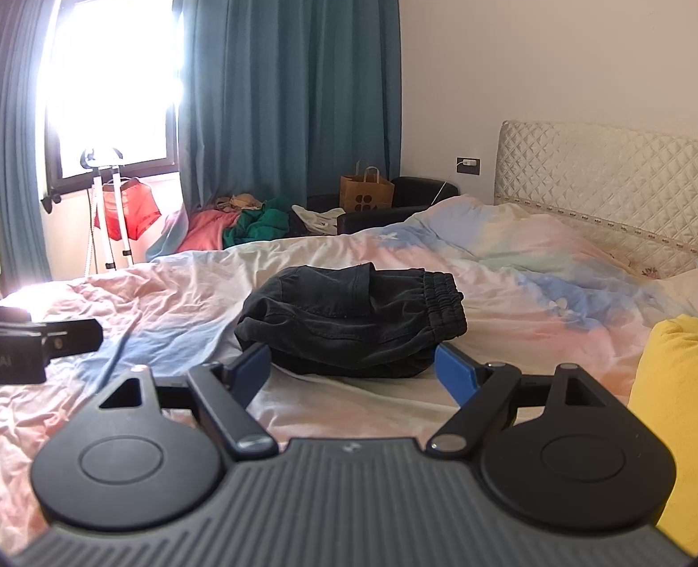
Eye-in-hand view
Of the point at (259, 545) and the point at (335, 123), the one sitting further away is the point at (335, 123).
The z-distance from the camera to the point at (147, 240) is 1.42 metres.
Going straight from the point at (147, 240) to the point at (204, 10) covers 1.47 metres.
